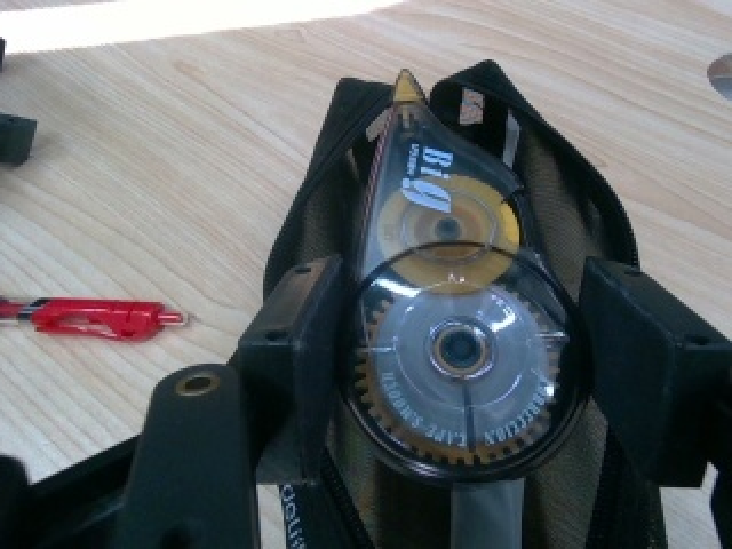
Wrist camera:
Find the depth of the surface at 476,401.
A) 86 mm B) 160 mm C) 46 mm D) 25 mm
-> A) 86 mm
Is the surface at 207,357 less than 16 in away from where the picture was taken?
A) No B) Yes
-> B) Yes
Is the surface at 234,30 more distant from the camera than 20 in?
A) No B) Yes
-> A) No
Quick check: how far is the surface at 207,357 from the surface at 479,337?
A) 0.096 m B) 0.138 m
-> B) 0.138 m
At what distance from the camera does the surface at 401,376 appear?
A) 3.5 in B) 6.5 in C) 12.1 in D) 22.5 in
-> A) 3.5 in
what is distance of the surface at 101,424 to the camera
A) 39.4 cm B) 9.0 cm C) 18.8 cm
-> C) 18.8 cm
